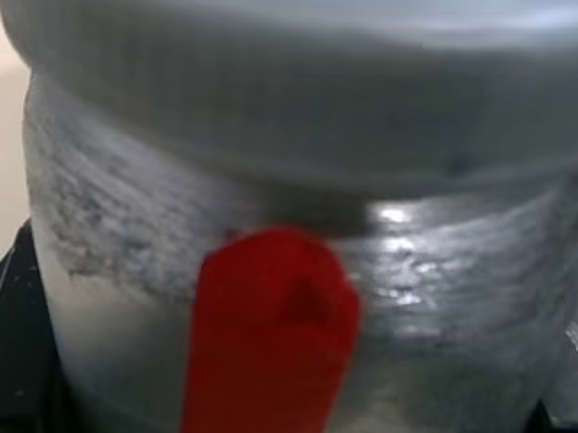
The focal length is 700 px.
How far apart are the point at 122,55 and the point at 13,313 in real space, point to point? No need to be exact.
Answer:
Approx. 0.03 m
What's the camera depth reading for the point at 83,426? No need to be exact.
Answer:
Approx. 0.06 m
How far does the camera sit from the point at 122,55? No need to be exact.
Answer:
Approx. 0.05 m
Please report the distance between the lens and the point at 18,333. No need to be exact.
Answer:
Approx. 0.06 m
What depth does the camera see the point at 48,382 at? No need to be exact.
Answer:
Approx. 0.06 m
Estimate, in the real 3D scene, the distance from the point at 50,400 to the point at 41,319. No need to be exact.
Answer:
Approx. 0.01 m
How far into the scene is the point at 41,319, counting from the camera? No need to be exact.
Answer:
Approx. 0.07 m
